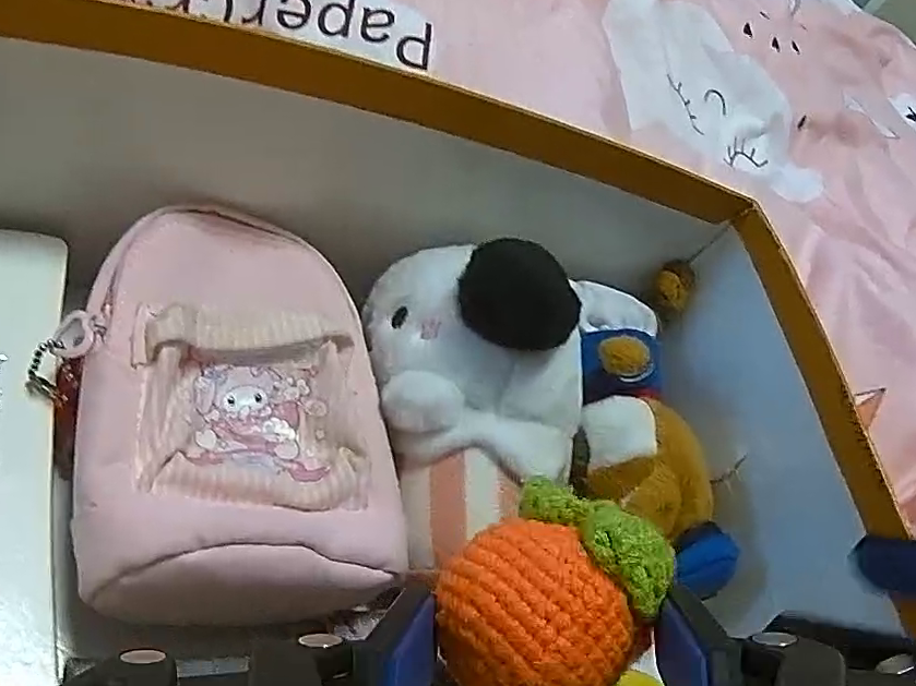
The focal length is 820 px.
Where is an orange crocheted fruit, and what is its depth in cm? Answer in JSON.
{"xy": [542, 632], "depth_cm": 13.2}
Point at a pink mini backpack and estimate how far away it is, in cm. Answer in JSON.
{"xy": [233, 465], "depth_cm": 18.7}
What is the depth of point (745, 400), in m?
0.300
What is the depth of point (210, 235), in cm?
21.8
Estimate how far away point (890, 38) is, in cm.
101.2
